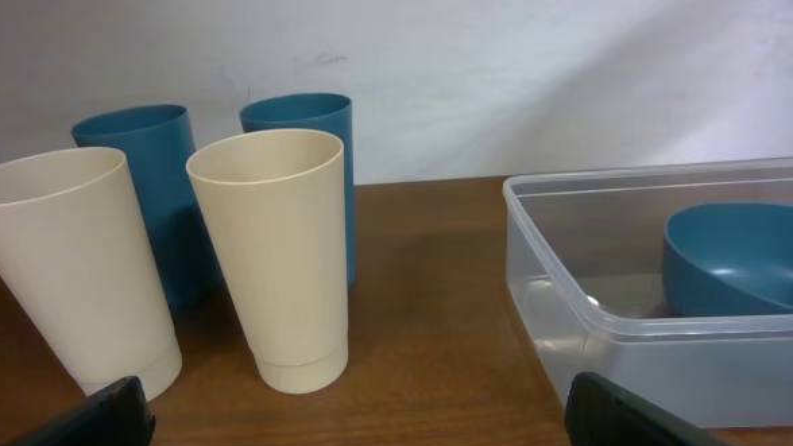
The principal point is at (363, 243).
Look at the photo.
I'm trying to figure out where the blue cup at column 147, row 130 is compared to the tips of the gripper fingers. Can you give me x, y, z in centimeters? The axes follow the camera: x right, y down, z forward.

-16.0, -11.8, 22.9

